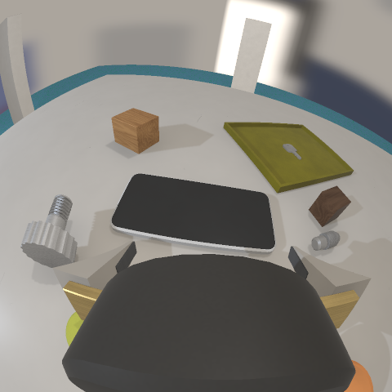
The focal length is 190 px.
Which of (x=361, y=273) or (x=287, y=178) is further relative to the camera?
(x=287, y=178)

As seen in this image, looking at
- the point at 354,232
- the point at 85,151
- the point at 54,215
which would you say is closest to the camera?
the point at 54,215

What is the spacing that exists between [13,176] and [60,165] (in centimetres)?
9.5

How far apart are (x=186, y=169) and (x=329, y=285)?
196 mm

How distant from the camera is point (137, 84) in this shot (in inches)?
18.95

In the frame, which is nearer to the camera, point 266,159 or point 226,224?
point 226,224

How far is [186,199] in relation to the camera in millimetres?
185

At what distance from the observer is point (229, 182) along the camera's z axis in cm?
21.9

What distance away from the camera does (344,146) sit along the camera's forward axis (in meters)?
0.36

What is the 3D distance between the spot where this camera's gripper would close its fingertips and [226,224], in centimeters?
6.9

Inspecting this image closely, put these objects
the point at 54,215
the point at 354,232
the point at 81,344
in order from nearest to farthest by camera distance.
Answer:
the point at 81,344, the point at 54,215, the point at 354,232

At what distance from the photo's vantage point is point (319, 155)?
0.29 meters

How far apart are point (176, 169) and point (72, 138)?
200 mm

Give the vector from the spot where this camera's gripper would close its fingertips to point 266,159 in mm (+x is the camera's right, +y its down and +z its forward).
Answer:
(93, -86, 155)

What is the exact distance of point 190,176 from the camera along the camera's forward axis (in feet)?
0.72

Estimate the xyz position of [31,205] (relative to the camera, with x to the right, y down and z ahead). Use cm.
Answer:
(-19.7, 1.1, 16.8)

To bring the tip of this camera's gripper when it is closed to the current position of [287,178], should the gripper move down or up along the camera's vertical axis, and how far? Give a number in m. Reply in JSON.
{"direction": "up", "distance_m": 0.055}

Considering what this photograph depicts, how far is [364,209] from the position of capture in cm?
21.1

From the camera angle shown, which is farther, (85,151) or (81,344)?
(85,151)

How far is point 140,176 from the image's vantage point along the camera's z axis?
201 millimetres

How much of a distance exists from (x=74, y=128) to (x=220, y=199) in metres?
0.29

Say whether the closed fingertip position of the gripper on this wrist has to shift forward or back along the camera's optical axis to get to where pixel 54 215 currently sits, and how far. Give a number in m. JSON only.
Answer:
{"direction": "forward", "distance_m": 0.025}

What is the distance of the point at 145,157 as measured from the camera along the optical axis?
0.782 ft

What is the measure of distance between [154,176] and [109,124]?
0.580ft

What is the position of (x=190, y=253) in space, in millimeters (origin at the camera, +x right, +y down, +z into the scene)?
(-5, 49, 156)

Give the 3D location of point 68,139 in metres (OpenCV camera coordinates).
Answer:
(-0.216, -0.094, 0.261)
